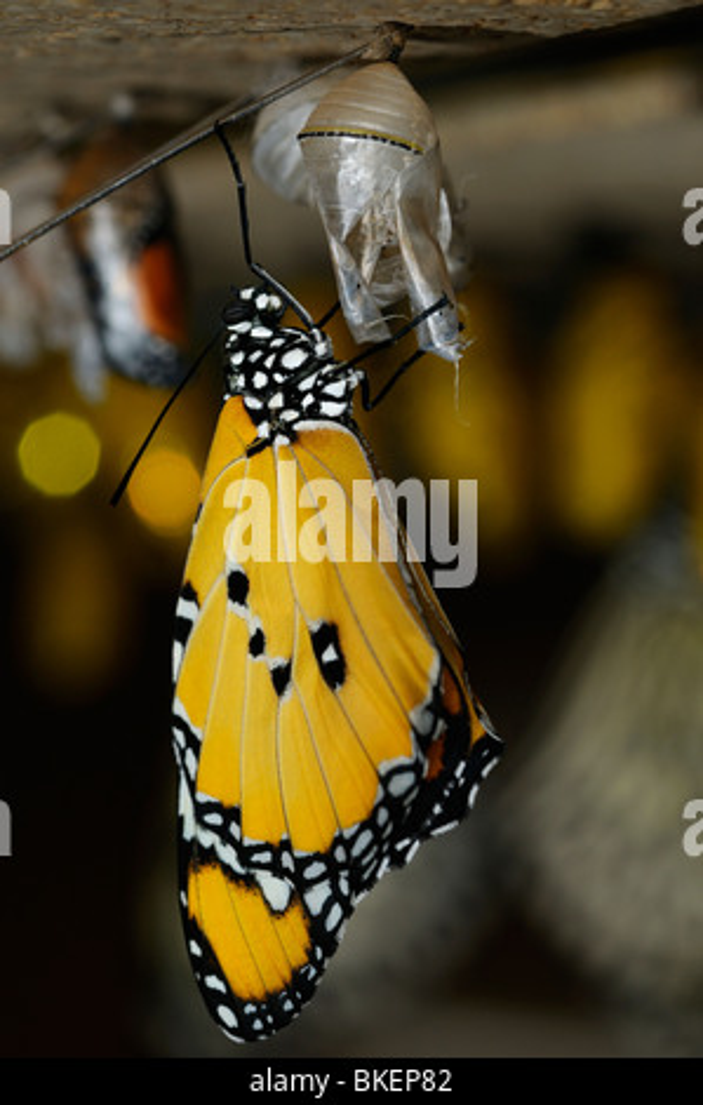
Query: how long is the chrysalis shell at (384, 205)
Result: about 0.7 in
